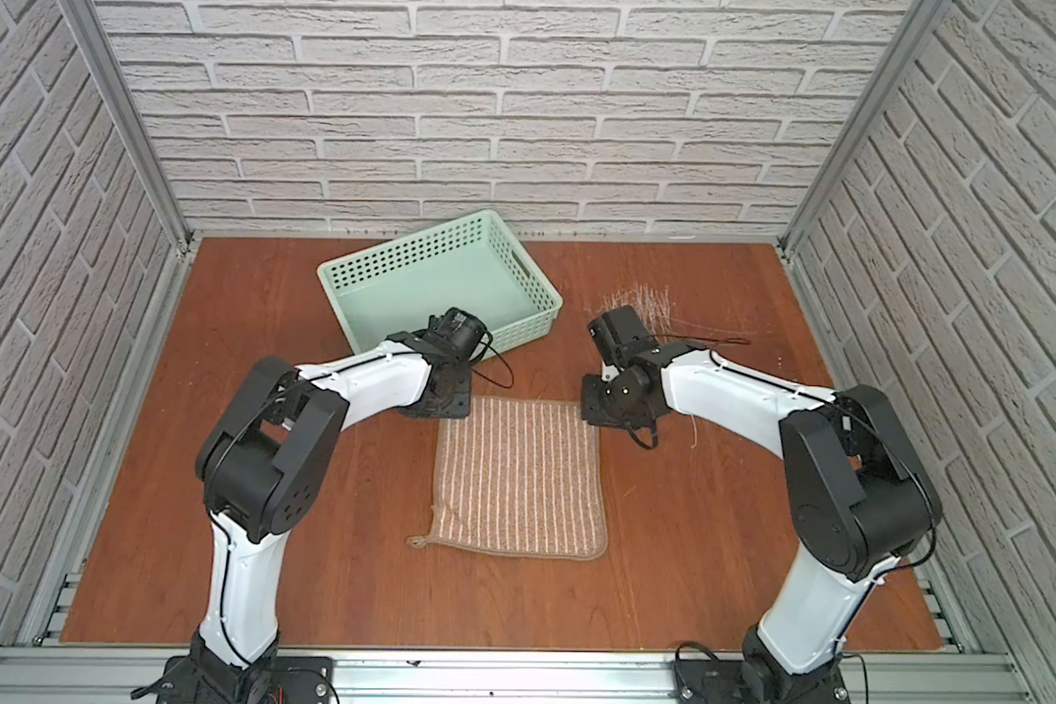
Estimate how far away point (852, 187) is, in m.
1.100
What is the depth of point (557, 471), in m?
0.930
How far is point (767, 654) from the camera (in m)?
0.659
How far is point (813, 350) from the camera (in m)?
1.086
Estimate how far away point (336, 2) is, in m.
0.919
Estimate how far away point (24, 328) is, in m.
0.815
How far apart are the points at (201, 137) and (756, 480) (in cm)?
103.8
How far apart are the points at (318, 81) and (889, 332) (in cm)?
97.6
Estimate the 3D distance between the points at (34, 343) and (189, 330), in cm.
28.7
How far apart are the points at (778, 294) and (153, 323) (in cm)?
112.2
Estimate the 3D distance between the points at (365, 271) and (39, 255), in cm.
48.1
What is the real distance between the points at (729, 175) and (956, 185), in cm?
35.5
